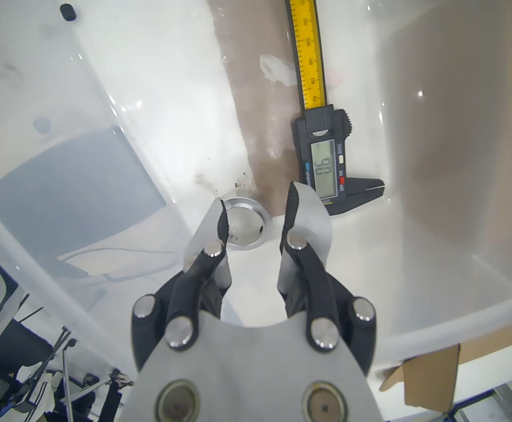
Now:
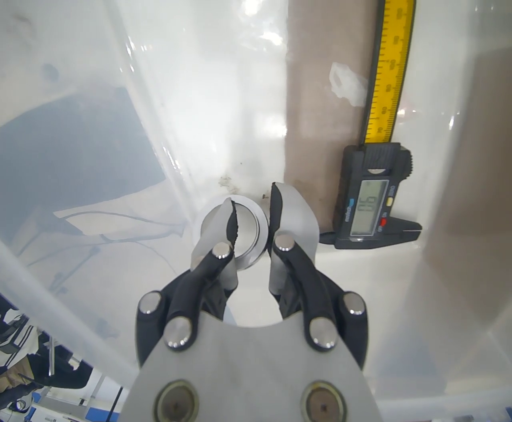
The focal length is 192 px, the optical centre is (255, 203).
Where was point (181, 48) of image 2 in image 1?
[138, 73]
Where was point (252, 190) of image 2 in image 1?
[224, 181]
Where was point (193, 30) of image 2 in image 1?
[145, 57]
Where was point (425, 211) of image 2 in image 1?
[386, 167]
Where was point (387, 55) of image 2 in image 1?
[302, 35]
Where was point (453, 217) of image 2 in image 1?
[411, 164]
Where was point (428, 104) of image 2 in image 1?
[350, 69]
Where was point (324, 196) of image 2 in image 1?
[289, 172]
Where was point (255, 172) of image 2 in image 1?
[223, 164]
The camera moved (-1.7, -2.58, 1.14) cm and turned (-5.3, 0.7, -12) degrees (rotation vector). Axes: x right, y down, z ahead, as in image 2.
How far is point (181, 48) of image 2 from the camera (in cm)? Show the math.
Match in image 1: (138, 73)
Lens distortion: too large to triangulate
Depth by eye ≈ 9.2 cm
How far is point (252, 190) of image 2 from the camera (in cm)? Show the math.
Match in image 1: (224, 181)
Lens distortion: small
Corrected for the turn = (224, 181) rotated by (5.3, -0.7, 12) degrees = (228, 156)
Disparity in y = 156 - 190 = -34 px
Pixels from centre = 156 - 203 = -47 px
Depth = (focal length · move down - pixels from centre · move ahead) / disparity = (192 · (-2.58) - (-47) · 1.14) / (-34) = (-495.36 - (-53.58)) / (-34) = -441.78 / (-34) = 13.0 cm
